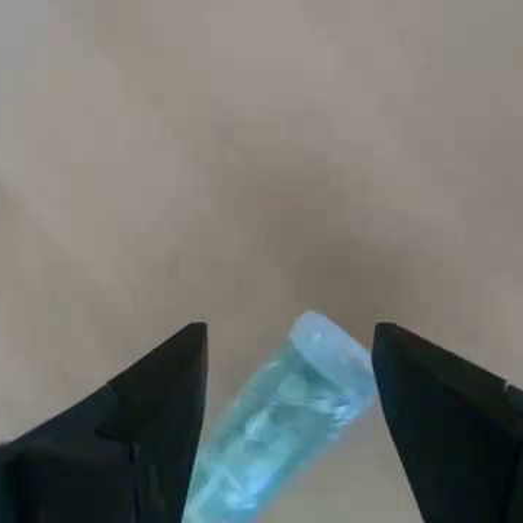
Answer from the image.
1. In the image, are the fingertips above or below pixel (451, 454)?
above
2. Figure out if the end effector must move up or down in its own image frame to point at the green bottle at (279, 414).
down
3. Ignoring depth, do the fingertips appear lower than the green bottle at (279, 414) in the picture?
no
